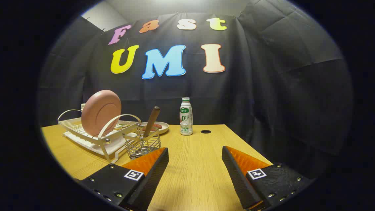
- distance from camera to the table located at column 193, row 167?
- 218 mm
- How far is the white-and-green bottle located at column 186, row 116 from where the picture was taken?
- 478 mm
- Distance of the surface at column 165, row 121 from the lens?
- 745 mm
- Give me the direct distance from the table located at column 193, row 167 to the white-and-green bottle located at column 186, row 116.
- 284 mm
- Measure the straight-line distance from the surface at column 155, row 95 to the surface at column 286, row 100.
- 835 mm
